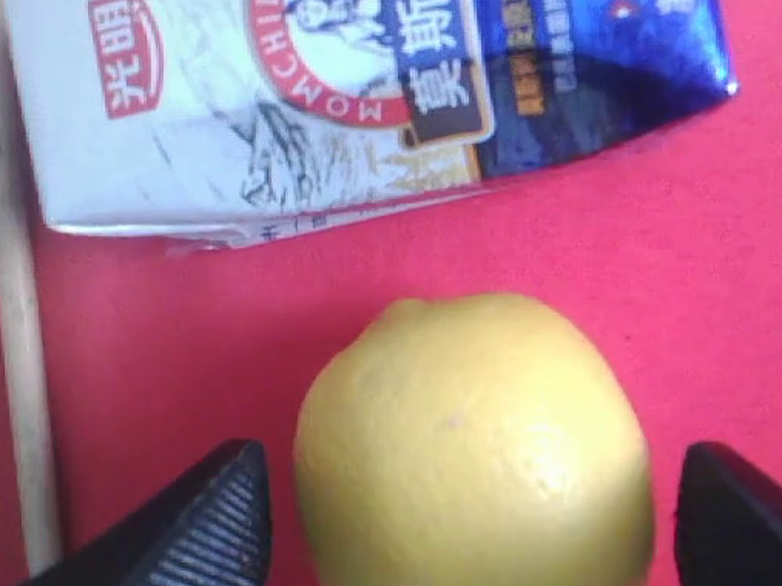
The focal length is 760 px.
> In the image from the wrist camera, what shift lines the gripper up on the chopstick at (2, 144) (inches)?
3.6 inches to the left, 1.8 inches up
